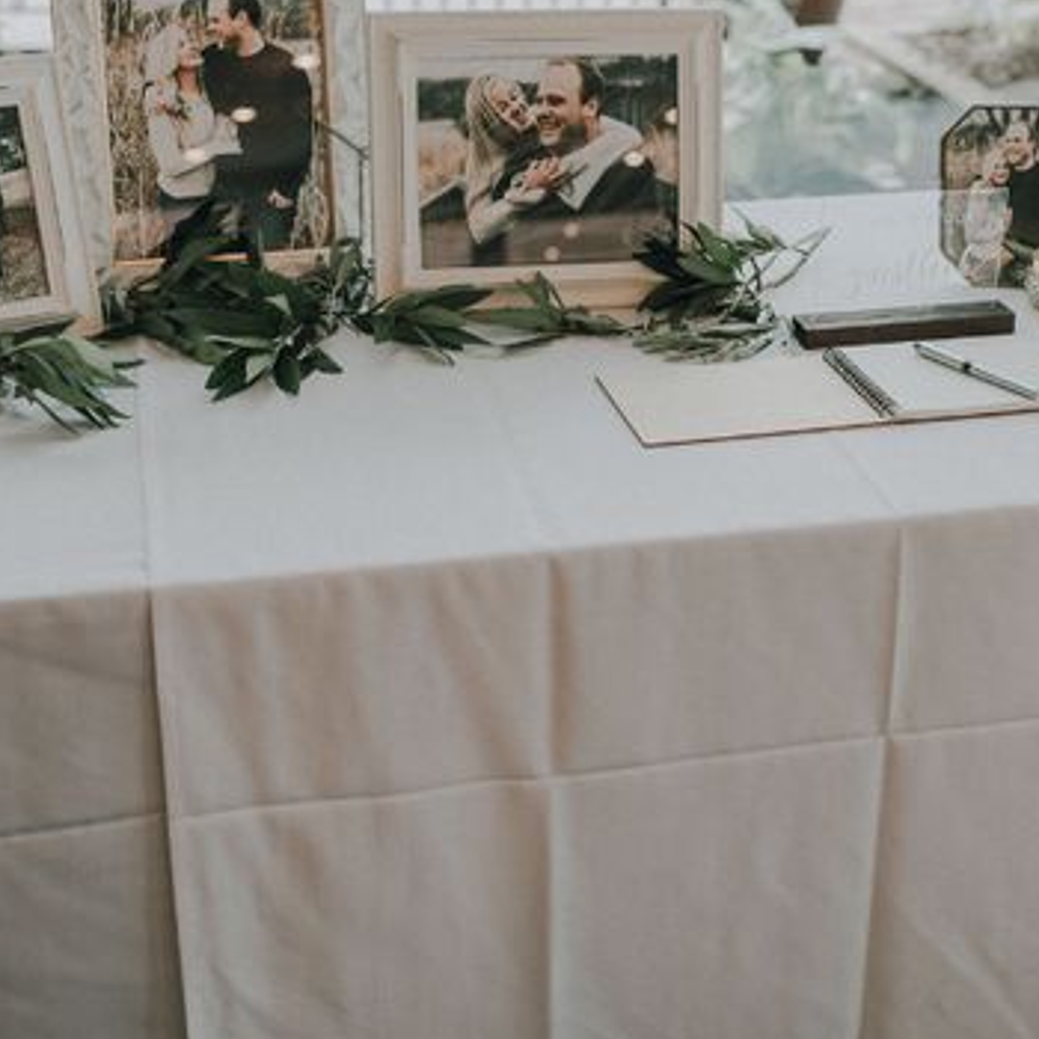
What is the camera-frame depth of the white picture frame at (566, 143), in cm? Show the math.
Edge pixels: (370, 161), (723, 161)
Physical size parallel to the image plane ~ 30.7 cm
Size in the image = 723 - 370 = 353 px
Focal length ~ 1970 px
Depth = focal length * physical size / size in the image = 1970 * 30.7 / 353 = 171.3 cm
